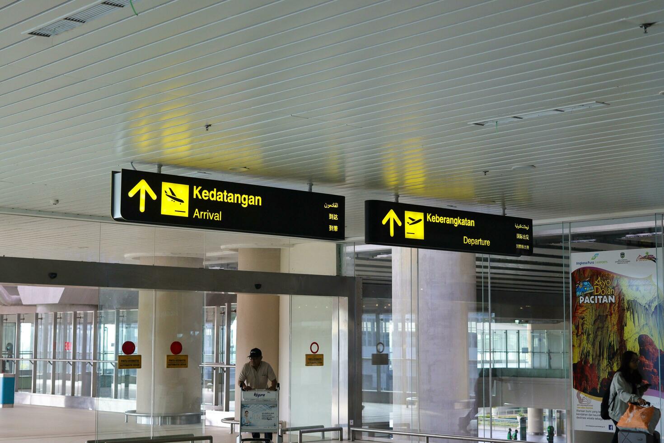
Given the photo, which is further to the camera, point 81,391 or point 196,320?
point 81,391

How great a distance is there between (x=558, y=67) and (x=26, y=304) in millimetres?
23326

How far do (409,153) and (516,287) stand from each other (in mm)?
5563

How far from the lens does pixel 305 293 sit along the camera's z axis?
13141 mm

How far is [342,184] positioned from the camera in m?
9.42

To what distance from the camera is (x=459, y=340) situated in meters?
13.3

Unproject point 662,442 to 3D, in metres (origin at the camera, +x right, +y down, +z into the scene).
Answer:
(4.55, 3.05, 10.85)

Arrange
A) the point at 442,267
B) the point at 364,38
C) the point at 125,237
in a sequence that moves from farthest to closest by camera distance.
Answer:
the point at 442,267, the point at 125,237, the point at 364,38

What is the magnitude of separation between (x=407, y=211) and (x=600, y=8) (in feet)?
15.5

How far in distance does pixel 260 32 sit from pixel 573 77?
2.25 metres

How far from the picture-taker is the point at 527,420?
40.4ft

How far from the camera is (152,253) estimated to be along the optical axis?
451 inches

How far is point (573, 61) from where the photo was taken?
5.12m

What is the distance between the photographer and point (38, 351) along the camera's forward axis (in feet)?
82.4

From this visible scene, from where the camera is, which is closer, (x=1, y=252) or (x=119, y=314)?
(x=119, y=314)

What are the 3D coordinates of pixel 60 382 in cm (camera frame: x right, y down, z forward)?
(-816, 483, 2369)

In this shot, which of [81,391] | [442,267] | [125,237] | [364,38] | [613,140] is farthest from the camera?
[81,391]

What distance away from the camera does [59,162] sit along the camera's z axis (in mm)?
8227

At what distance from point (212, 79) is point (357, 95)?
3.57 feet

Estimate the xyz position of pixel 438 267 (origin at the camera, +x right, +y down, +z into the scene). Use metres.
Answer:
(1.84, 0.80, 13.64)

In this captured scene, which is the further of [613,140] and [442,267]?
[442,267]

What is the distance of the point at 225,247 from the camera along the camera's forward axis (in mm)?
14367

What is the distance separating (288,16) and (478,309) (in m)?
9.55
